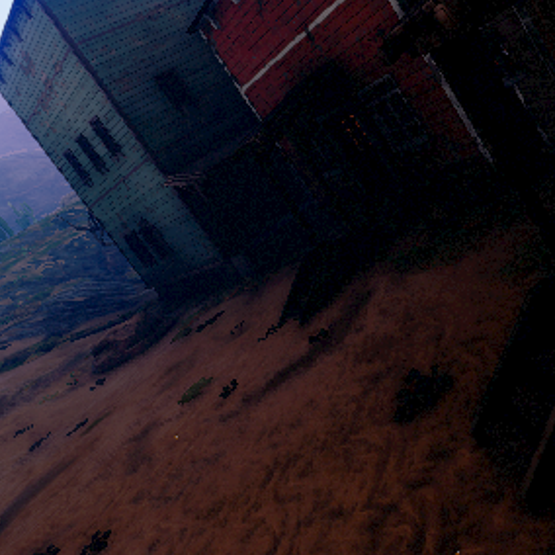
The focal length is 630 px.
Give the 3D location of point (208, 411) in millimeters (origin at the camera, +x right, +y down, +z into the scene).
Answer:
(-1095, 2284, 12251)

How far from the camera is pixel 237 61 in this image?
16.5 metres

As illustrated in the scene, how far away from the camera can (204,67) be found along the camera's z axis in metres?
21.8

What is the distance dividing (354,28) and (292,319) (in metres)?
6.20

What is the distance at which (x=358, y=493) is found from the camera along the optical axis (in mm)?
6858

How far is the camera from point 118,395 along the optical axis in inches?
735

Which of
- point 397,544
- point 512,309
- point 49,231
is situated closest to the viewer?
point 397,544

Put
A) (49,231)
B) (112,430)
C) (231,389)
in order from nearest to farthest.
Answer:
1. (231,389)
2. (112,430)
3. (49,231)

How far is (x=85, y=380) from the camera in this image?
23284 millimetres

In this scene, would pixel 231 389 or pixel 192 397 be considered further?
pixel 192 397

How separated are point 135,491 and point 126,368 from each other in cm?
1063

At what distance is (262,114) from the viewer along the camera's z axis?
57.1ft

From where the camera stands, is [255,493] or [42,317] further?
[42,317]

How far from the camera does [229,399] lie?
1212cm

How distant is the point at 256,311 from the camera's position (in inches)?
650

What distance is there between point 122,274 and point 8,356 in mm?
12705

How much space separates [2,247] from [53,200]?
23.6m

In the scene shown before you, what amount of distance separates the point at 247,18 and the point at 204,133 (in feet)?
23.6

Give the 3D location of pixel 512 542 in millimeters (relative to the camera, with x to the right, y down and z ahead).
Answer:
(1820, 2001, 4879)

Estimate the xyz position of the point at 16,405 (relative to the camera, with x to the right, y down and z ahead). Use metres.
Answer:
(-8.36, 3.99, 24.43)

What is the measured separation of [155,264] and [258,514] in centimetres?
1928

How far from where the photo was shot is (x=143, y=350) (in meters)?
22.2

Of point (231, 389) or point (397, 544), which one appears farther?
point (231, 389)
